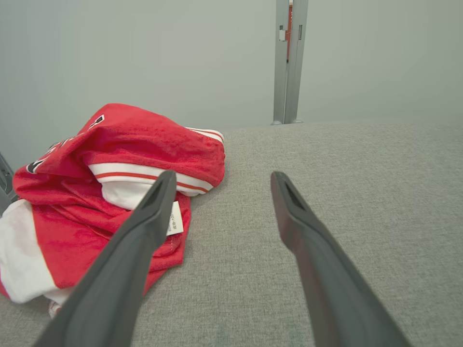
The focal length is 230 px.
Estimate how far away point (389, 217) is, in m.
0.22
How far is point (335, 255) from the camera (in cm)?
6.7
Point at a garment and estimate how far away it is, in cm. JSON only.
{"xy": [100, 192], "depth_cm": 22.6}
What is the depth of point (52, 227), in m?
0.20
